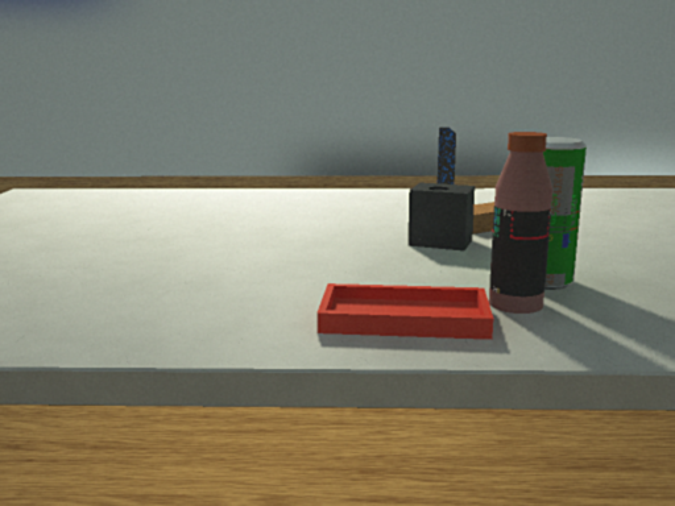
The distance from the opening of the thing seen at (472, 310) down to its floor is 1cm.
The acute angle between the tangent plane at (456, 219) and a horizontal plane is 90 degrees.
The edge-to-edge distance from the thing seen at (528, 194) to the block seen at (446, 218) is 14cm.
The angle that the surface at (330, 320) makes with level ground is 89 degrees.
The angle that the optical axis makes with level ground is 16 degrees.
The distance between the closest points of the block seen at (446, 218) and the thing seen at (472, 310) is 17cm.
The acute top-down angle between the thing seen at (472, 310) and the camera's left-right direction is 6 degrees.
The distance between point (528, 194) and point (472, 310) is 10cm.
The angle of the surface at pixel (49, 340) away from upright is 90 degrees.
